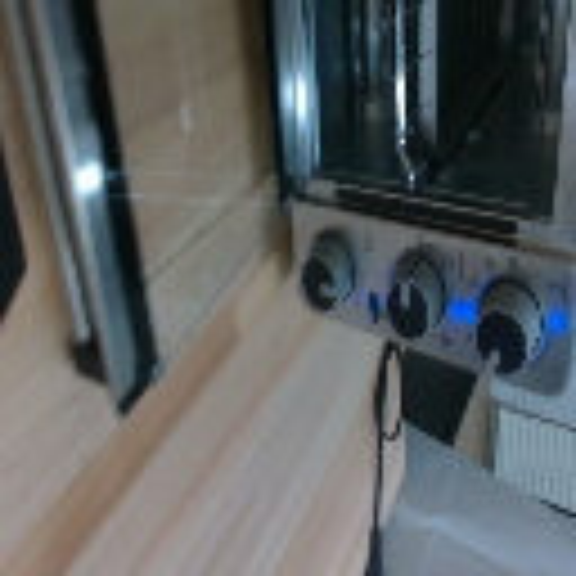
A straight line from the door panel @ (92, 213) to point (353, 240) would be 7.5 inches long.
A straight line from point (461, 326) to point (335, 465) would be 10.8 inches long.
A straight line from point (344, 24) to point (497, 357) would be 8.8 inches long.
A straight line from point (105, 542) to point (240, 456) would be 5.2 inches long.
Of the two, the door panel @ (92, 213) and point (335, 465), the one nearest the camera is the door panel @ (92, 213).
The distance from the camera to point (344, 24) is 16.9 inches.
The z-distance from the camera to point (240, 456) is 16.9 inches.
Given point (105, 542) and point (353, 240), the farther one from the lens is point (353, 240).
